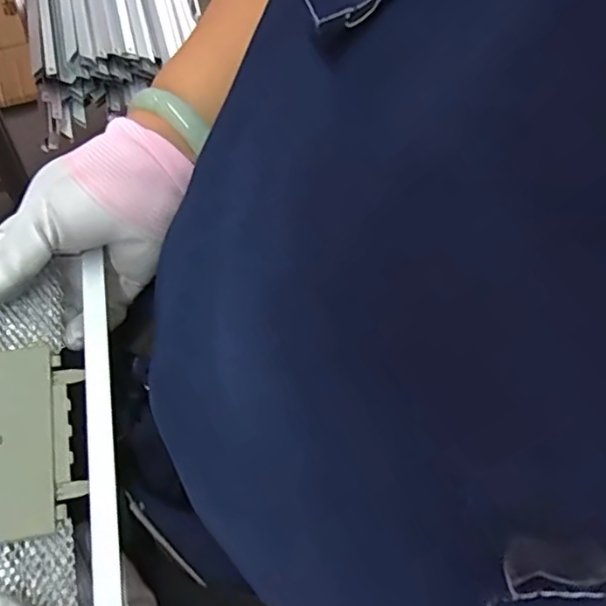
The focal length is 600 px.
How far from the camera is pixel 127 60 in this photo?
53.8 cm

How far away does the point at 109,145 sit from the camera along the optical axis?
0.964 ft

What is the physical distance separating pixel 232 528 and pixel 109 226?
0.506 ft

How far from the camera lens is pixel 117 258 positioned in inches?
12.33

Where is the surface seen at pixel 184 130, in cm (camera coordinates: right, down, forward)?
(-6.4, -9.4, 30.9)

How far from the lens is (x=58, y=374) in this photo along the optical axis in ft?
0.928

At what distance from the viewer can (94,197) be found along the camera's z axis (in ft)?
0.928

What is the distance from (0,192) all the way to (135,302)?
0.818m

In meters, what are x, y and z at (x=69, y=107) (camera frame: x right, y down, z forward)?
(-0.235, -0.198, 0.556)

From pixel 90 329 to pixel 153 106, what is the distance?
0.122m

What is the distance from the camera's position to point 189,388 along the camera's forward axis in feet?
0.807

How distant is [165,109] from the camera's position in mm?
302

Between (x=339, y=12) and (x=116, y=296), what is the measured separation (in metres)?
0.221

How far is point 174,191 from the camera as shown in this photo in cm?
30.3

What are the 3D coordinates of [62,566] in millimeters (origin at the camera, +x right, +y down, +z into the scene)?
(-105, 113, 258)

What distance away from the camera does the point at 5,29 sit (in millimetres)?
1236
